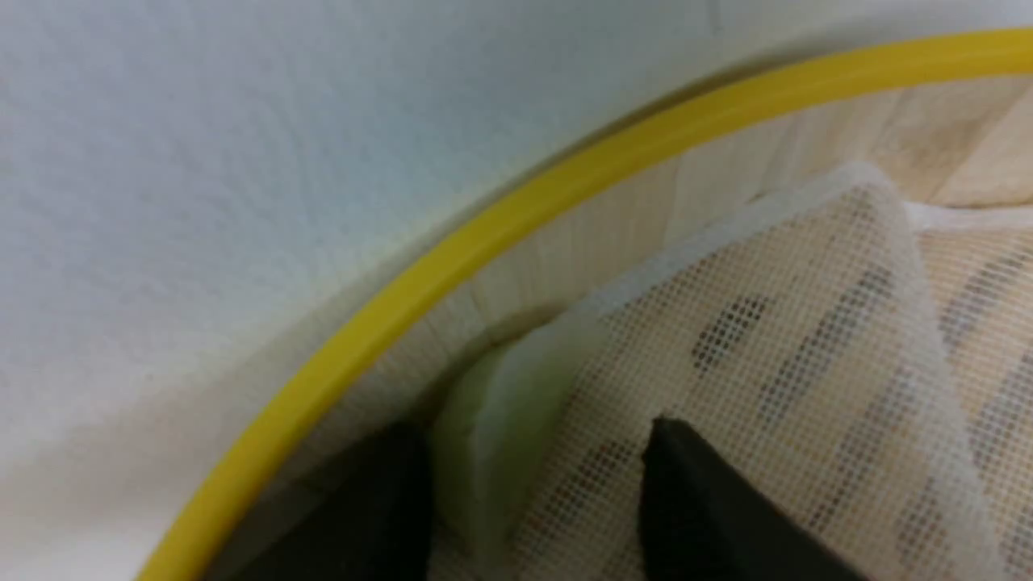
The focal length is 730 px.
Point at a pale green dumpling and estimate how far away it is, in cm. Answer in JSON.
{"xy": [500, 402], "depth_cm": 11.4}
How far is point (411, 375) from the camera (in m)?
0.106
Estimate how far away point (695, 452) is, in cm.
10.4
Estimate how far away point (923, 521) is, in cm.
12.0
